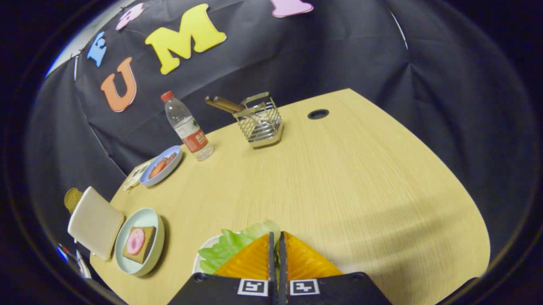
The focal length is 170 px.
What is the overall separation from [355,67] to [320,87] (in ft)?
0.635

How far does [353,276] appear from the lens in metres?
0.058

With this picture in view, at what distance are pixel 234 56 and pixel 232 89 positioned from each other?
0.171 metres

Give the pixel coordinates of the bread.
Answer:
(140, 243)

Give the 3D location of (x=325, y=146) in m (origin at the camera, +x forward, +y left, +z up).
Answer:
(0.310, -0.100, 0.013)

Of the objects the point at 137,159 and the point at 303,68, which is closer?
the point at 303,68

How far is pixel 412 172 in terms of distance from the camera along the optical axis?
0.564ft

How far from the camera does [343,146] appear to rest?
0.288 meters

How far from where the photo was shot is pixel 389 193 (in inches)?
6.59

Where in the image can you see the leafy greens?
[230, 244]

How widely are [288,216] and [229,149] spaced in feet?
1.042

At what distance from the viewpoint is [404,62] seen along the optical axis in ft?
1.554

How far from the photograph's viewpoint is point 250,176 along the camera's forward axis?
0.322 meters

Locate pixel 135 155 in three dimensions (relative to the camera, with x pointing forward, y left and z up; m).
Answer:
(0.868, 0.901, -0.012)

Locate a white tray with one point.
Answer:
[196, 264]

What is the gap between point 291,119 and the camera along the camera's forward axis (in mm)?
483

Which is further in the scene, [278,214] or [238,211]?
[238,211]

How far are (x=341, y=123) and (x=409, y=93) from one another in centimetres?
56.4

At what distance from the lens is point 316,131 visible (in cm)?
37.3

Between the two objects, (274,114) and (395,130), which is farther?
(274,114)
